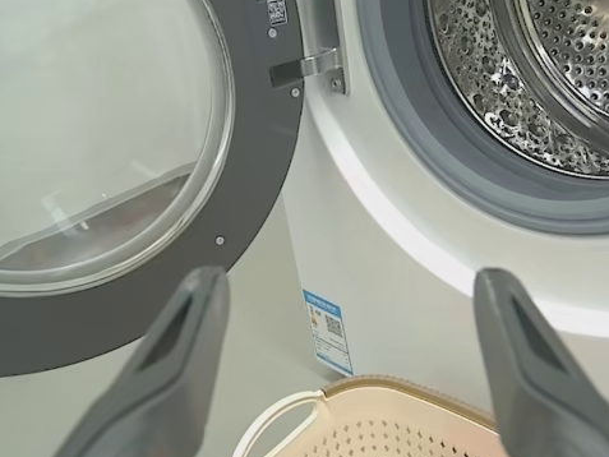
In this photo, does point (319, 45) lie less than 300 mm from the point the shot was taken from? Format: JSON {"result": false}
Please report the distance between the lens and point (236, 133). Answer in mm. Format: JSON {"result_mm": 550}
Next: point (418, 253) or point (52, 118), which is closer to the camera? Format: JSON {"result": "point (52, 118)"}
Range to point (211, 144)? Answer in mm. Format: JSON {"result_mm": 476}
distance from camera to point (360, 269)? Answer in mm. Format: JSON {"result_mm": 669}
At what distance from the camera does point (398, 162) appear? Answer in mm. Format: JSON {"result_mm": 591}
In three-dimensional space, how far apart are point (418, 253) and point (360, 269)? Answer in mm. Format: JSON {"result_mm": 91}
